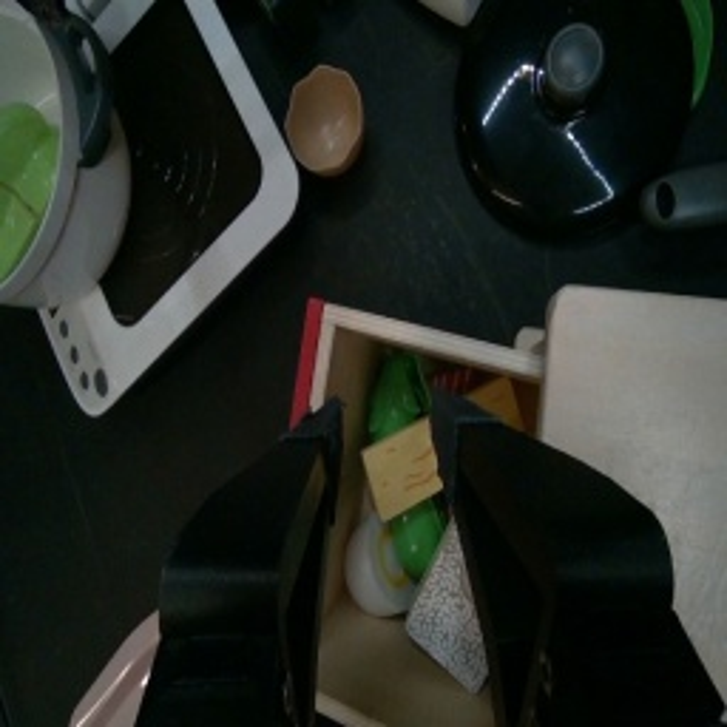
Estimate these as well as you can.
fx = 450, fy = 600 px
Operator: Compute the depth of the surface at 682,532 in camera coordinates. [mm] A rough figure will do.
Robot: 128
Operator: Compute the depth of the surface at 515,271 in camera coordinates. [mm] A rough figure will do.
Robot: 239
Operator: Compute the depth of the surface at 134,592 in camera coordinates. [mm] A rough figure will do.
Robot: 287
